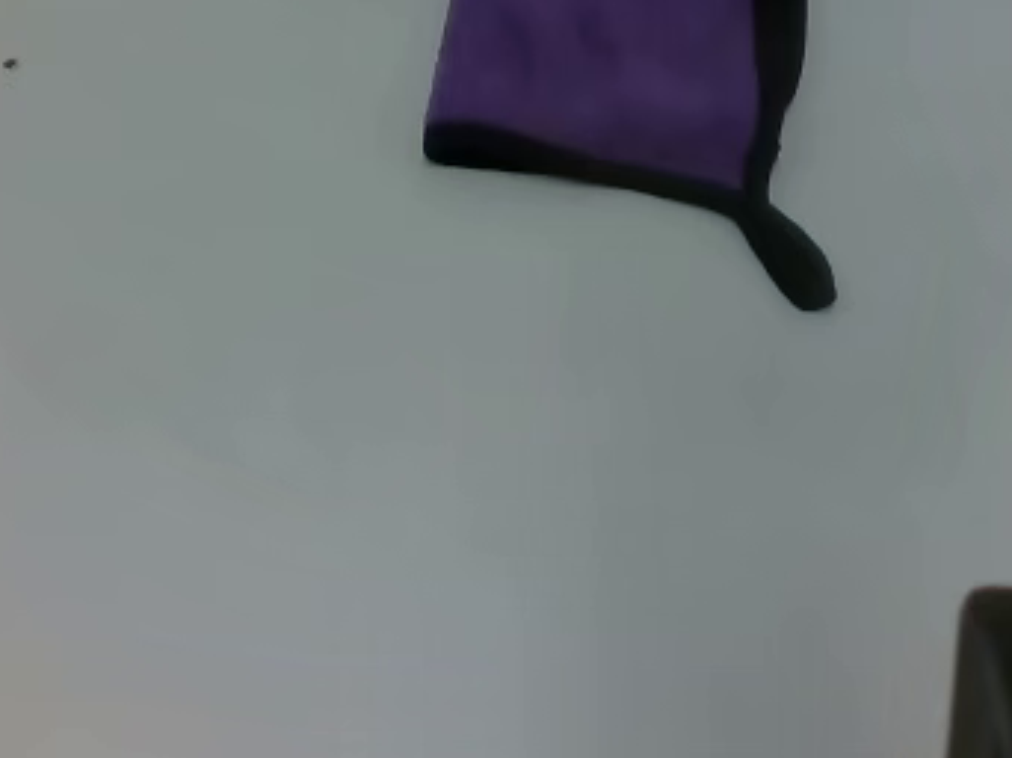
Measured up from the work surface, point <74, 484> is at 0.0 centimetres.
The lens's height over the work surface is 46.2 centimetres.
